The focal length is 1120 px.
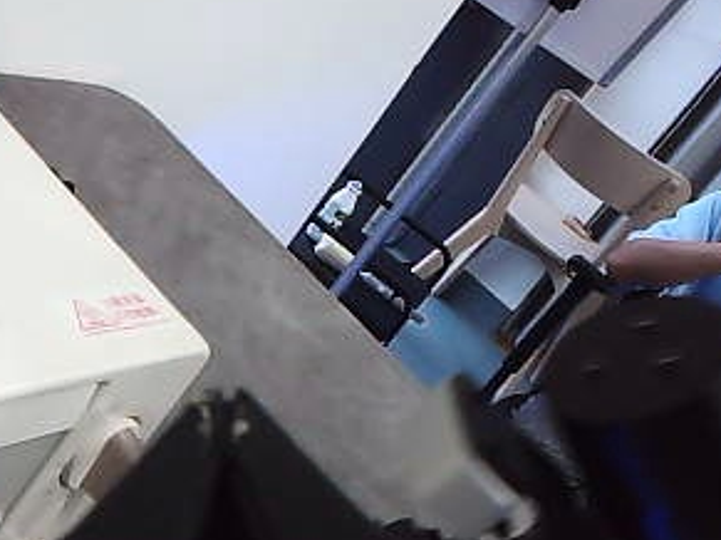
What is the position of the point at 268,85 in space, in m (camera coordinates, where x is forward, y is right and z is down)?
(1.315, -0.107, -0.218)

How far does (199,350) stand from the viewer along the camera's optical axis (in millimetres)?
425

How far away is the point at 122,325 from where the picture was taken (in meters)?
0.40

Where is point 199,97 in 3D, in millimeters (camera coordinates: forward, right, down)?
(1226, -177, -191)

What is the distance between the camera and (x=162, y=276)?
862mm

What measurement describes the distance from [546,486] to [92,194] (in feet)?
2.17

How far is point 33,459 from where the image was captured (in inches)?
15.38

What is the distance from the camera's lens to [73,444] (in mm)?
405

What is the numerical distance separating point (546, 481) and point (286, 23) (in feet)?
3.34

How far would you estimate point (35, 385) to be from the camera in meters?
0.35

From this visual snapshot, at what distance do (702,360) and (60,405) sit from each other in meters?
0.20

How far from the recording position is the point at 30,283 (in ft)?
1.27

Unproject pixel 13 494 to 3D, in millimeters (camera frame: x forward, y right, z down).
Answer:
(401, -125, 81)

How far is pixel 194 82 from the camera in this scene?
1.20m

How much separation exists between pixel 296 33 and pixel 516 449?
103.3 centimetres

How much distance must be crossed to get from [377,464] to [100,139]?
1.249 ft

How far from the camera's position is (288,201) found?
1544 millimetres
